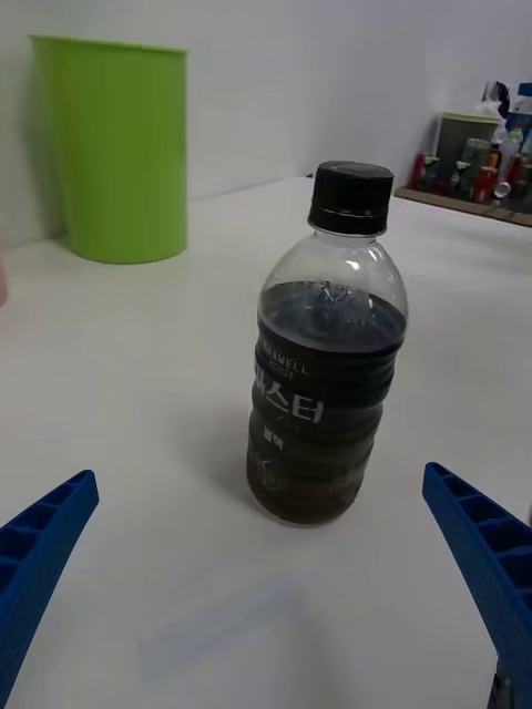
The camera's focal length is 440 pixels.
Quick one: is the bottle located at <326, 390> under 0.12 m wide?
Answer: yes
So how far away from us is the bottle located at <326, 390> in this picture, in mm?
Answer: 187 mm or so.
